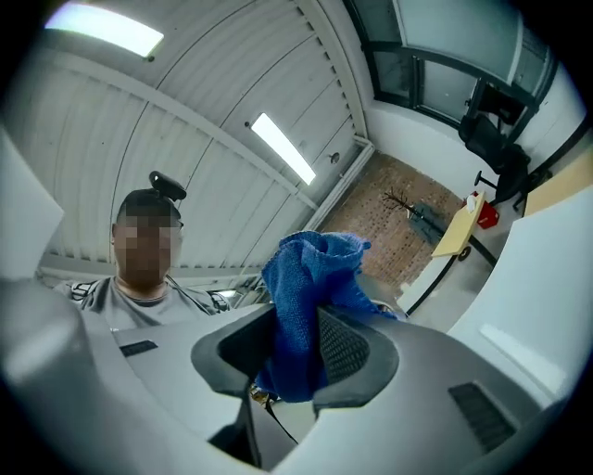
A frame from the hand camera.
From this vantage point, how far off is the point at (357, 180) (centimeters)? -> about 288 centimeters
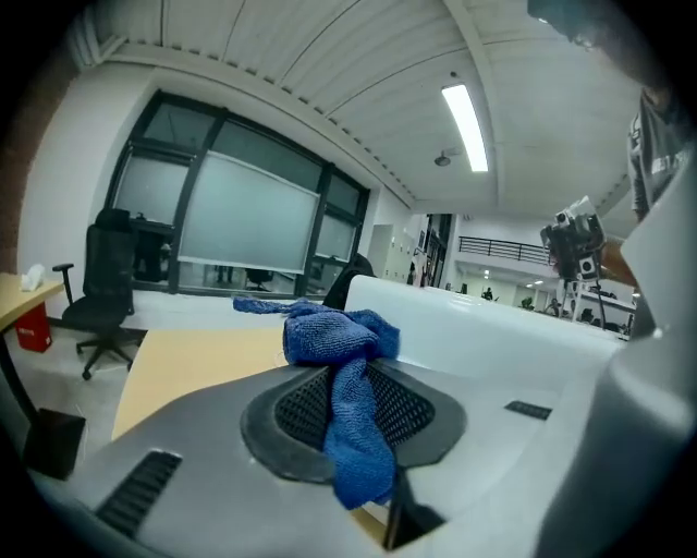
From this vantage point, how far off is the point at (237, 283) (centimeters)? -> about 198 centimeters
